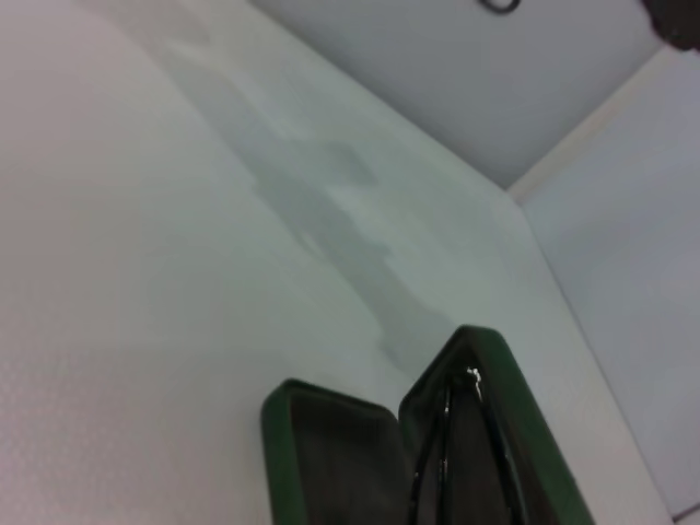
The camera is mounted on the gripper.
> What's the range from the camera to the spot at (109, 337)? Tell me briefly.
Approximately 27.2 cm.
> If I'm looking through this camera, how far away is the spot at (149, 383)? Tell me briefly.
Around 26.9 cm.
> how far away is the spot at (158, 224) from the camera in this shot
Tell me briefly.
Looks like 33.6 cm.
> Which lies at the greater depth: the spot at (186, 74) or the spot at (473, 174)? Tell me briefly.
Farther: the spot at (473, 174)
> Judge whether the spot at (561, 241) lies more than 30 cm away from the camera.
Yes
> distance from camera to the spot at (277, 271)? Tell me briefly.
Roughly 37.7 cm.
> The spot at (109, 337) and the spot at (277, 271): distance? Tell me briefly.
Close to 12.2 cm.
